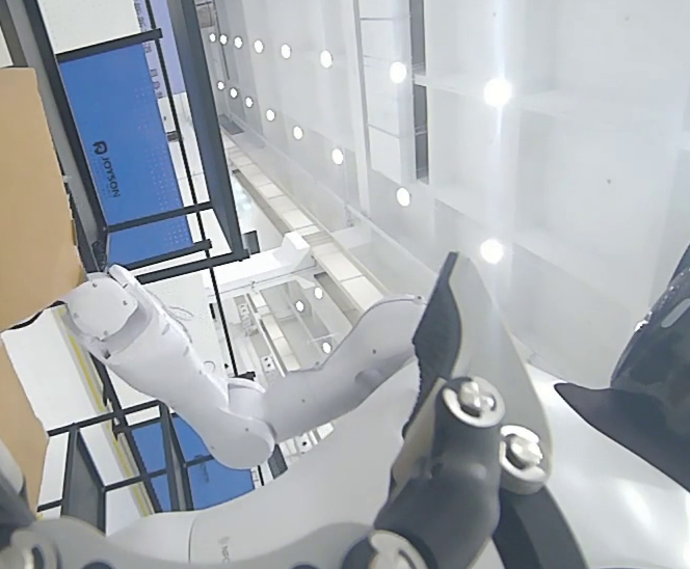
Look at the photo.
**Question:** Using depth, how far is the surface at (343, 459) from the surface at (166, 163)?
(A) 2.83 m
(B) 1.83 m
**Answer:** (A) 2.83 m

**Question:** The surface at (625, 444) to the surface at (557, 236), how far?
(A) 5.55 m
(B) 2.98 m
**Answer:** (A) 5.55 m

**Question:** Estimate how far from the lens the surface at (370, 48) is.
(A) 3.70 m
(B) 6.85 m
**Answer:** (B) 6.85 m

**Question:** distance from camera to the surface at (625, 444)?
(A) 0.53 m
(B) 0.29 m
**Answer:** (A) 0.53 m

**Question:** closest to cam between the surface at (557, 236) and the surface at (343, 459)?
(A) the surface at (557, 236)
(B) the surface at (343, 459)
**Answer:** (B) the surface at (343, 459)

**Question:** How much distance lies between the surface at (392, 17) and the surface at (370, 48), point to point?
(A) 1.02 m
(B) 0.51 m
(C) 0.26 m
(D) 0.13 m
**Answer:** (B) 0.51 m

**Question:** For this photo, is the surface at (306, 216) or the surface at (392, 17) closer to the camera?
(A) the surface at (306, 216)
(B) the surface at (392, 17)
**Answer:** (B) the surface at (392, 17)

